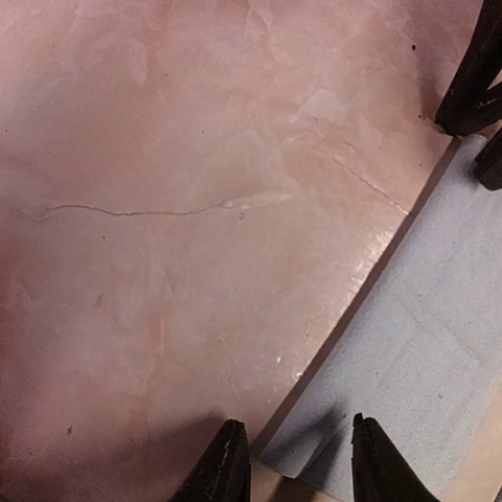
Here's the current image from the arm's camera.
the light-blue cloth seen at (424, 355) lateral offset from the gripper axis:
0.042 m to the right
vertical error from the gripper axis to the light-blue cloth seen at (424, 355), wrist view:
0.004 m up
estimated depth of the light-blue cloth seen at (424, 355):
0.117 m
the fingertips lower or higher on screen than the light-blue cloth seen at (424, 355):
lower
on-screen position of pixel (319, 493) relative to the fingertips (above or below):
below
